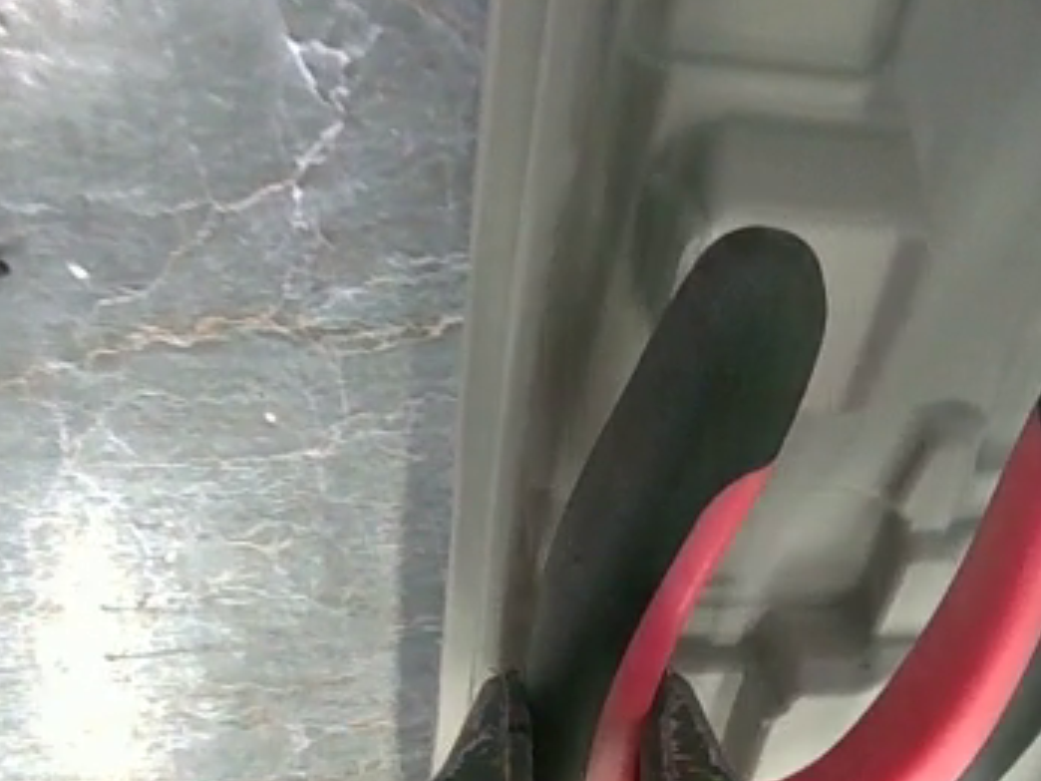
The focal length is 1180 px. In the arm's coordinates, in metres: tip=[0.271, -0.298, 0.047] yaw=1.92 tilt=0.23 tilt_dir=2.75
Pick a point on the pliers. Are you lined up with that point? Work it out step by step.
Pliers: at (967, 632)
Where the gripper would land: (594, 714)
Offset right in the picture ~ 0.037 m
Offset up in the picture ~ 0.026 m
Picture right, in the arm's axes = (cos(yaw), sin(yaw)) = (cos(1.92), sin(1.92)) = (-0.342, 0.940)
Picture up, in the arm's axes = (-sin(yaw), cos(yaw)) = (-0.940, -0.342)
Move = offset right * picture right + offset up * picture up = 0.037 * (-0.342, 0.940) + 0.026 * (-0.940, -0.342) = (-0.037, 0.026) m
Goal = tip + move = (0.271, -0.298) + (-0.037, 0.026) = (0.234, -0.272) m
Distance to move = sqrt((-0.037)**2 + 0.026**2) = 0.045 m
Lined up (within 0.02 m)? 0.045 >= 0.02, so no
